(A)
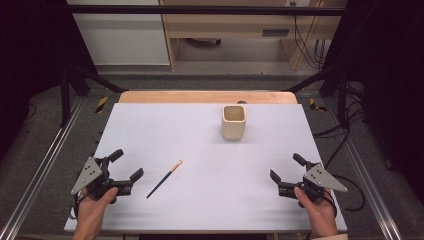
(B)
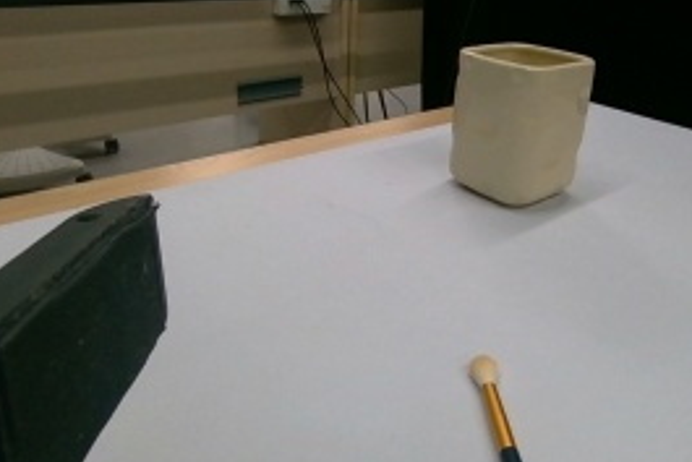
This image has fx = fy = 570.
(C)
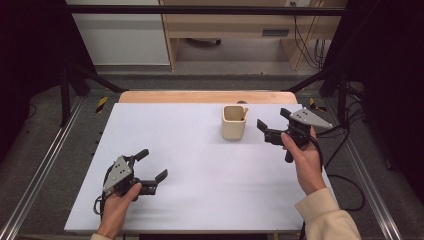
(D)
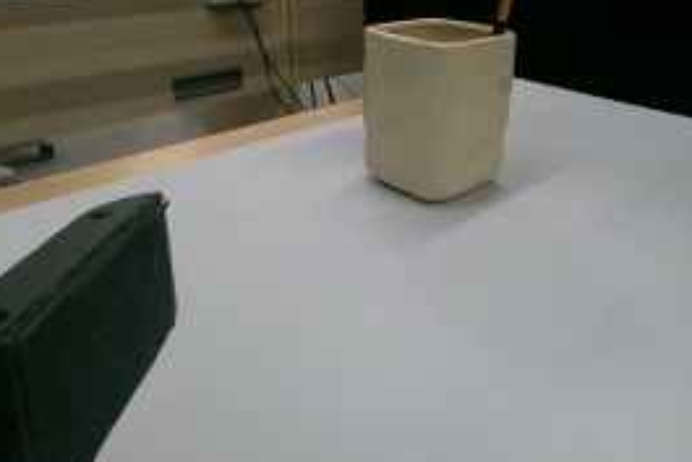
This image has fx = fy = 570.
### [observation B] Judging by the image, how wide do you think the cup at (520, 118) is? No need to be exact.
10 centimeters

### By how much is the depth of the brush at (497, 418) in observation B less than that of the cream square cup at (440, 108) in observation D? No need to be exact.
12 centimeters

